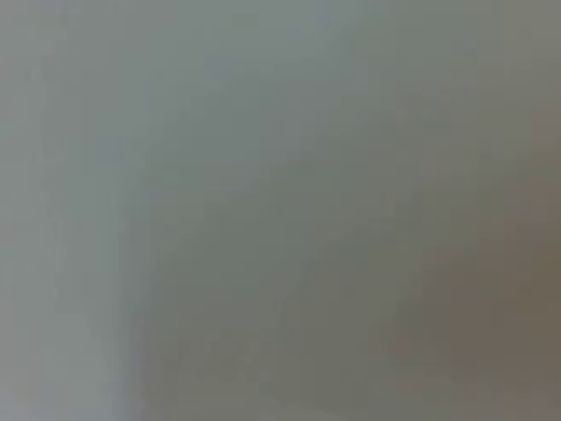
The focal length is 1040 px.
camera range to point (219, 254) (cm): 13.6
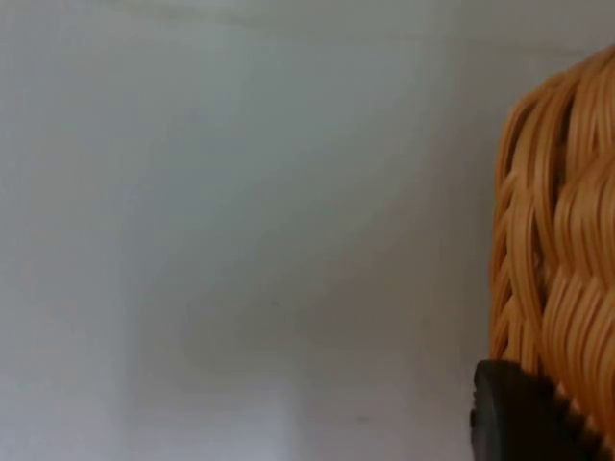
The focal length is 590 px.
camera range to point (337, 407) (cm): 14.2
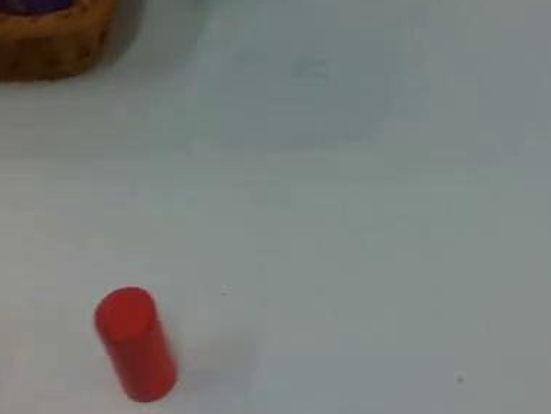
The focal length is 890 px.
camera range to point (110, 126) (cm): 59.7
